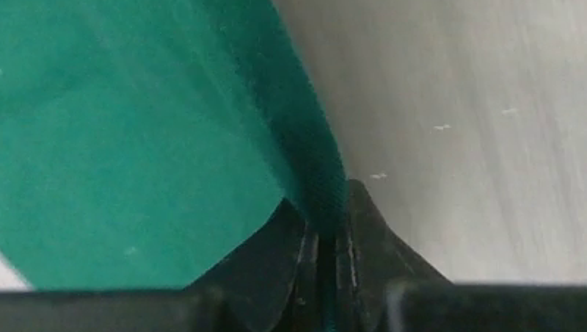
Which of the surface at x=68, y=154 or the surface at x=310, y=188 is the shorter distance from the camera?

The surface at x=310, y=188

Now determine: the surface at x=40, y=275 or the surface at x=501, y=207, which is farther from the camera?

The surface at x=40, y=275

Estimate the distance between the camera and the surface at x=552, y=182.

~27.5 centimetres

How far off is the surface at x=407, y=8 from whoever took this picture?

~24.7 centimetres

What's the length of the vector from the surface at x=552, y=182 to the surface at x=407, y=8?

~10.3 centimetres

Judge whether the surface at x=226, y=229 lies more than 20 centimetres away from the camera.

Yes

